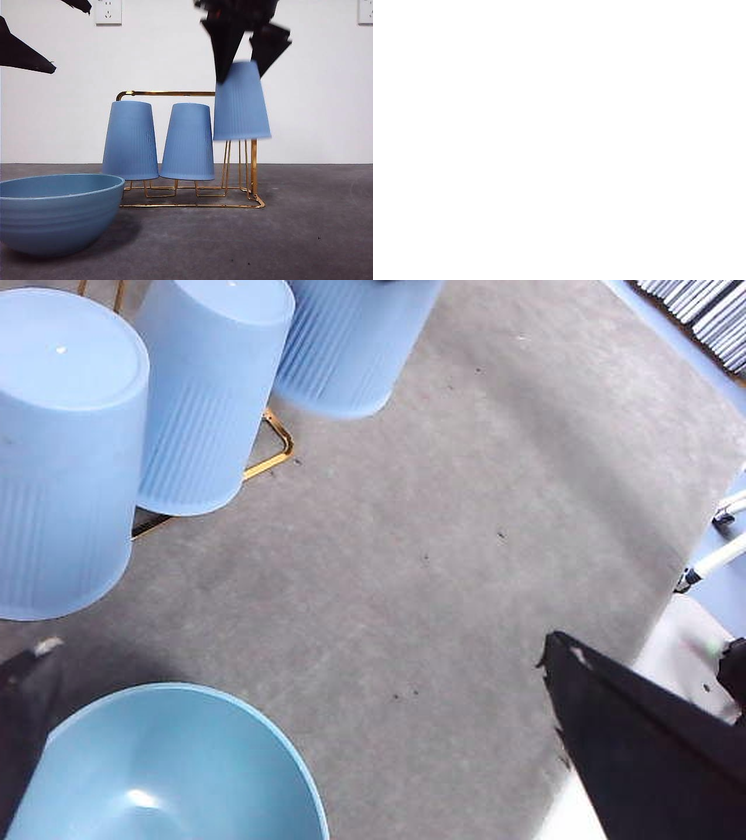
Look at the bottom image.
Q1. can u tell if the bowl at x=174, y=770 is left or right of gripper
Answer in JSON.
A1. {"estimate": "left"}

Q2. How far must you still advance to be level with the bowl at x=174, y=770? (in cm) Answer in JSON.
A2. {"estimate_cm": 11.4}

